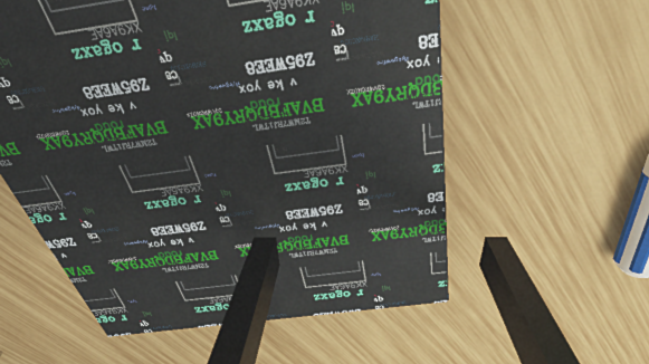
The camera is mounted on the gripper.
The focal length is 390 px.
gripper tip distance to the book:
7.0cm
gripper tip distance to the point at x=486, y=46:
8.6cm
gripper tip distance to the point at x=102, y=198:
10.8cm
gripper tip distance to the point at x=565, y=175:
9.5cm
